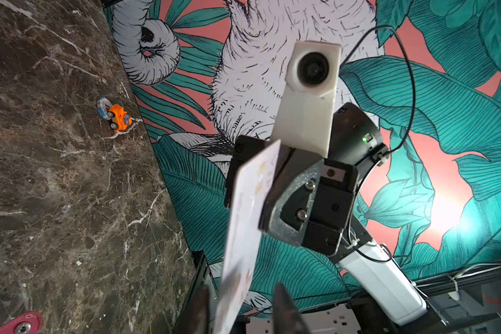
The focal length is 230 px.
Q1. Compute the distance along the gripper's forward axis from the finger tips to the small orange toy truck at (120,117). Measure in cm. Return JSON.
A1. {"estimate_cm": 37.2}

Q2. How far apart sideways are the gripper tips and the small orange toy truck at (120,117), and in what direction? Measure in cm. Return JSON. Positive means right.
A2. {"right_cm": -23.1}

